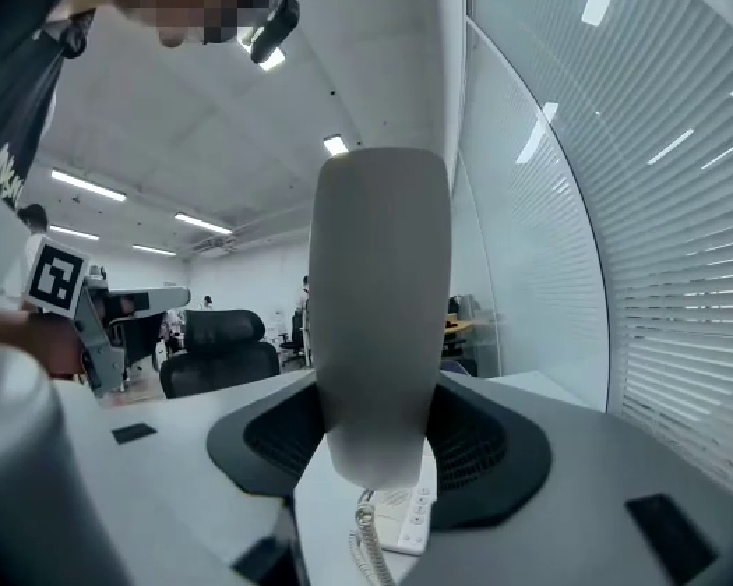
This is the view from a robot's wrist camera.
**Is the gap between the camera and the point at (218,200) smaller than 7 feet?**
nope

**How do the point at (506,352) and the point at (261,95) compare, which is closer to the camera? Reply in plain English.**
Going with the point at (506,352).

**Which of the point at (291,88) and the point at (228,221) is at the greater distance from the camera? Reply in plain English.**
That would be the point at (228,221).

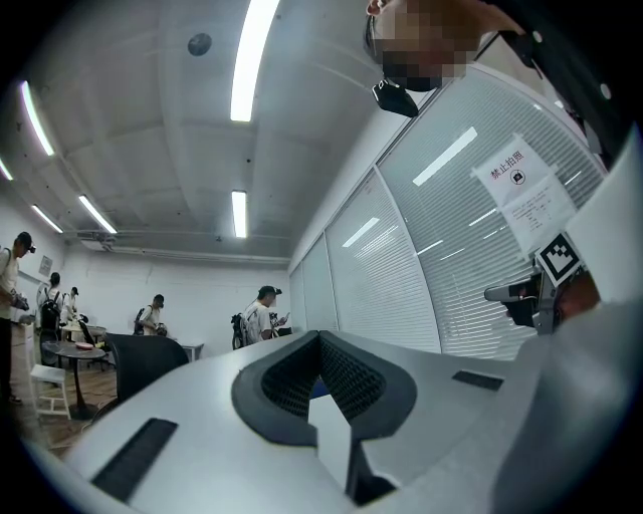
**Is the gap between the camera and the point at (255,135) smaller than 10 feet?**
yep

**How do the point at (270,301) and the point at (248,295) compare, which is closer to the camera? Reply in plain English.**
Going with the point at (270,301).

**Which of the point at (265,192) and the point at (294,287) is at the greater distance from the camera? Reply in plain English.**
That would be the point at (294,287).

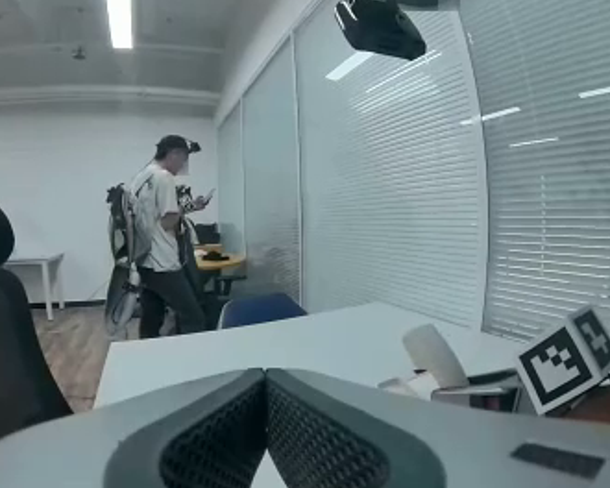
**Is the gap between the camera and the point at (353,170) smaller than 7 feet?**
yep

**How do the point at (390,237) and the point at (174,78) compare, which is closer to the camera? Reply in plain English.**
Going with the point at (390,237).

